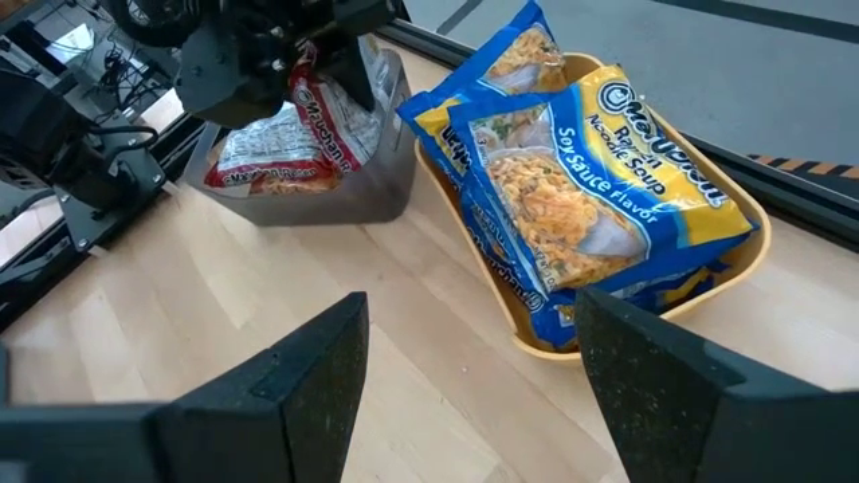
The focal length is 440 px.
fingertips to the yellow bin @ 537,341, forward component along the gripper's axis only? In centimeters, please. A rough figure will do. About 11 centimeters.
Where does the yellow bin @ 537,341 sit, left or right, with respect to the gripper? Right.
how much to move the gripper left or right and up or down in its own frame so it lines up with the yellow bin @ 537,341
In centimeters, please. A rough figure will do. Right: 5 centimeters, down: 8 centimeters.
